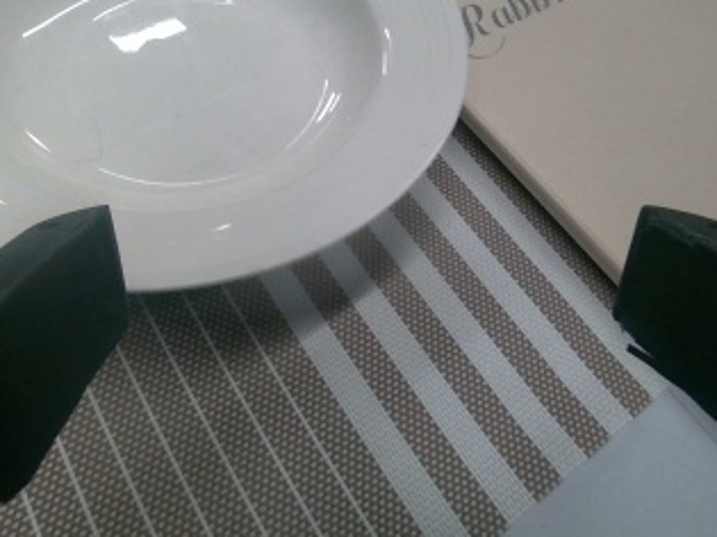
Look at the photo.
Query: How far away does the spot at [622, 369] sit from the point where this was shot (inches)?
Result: 6.9 inches.
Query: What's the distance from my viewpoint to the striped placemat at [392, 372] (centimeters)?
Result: 16.3 centimeters.
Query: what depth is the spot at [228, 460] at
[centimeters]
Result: 14.4 centimeters.
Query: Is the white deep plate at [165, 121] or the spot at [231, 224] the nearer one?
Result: The spot at [231, 224].
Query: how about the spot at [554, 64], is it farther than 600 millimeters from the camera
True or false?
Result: False.
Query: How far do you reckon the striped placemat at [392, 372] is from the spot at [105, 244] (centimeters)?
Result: 10.6 centimeters.
